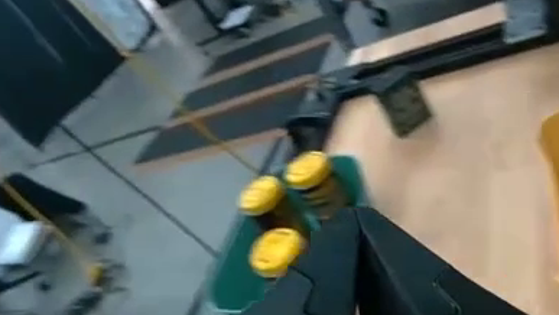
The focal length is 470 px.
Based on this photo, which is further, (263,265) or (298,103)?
(298,103)

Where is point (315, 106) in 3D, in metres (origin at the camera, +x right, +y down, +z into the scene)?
(0.064, -0.089, 0.811)

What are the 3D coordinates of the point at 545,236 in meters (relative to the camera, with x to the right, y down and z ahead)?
(0.246, 0.073, 0.416)

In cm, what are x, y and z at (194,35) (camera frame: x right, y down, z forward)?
(-90.7, -131.5, 509.3)

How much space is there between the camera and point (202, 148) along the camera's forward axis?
122.36 inches

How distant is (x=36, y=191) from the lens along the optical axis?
118.83 inches

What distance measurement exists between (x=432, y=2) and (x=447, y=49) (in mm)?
2331

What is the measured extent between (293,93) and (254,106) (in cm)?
31.2

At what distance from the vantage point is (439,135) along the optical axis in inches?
23.78

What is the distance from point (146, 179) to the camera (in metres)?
3.221

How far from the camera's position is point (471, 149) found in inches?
21.71

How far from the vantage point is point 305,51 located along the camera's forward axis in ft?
11.102

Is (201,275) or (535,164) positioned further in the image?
(201,275)

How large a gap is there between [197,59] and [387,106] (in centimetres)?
432.1

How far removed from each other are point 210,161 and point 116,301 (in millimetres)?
956

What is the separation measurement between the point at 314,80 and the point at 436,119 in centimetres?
220.6

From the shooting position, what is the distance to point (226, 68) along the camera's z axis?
13.235 feet

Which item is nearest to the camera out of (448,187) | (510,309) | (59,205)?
(510,309)

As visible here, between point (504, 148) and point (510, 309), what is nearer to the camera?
point (510, 309)

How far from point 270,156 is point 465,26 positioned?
1819mm

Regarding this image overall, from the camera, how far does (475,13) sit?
2.533 ft

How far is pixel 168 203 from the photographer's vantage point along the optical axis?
9.195 ft

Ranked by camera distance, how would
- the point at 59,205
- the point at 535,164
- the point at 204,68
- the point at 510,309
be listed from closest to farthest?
1. the point at 510,309
2. the point at 535,164
3. the point at 59,205
4. the point at 204,68
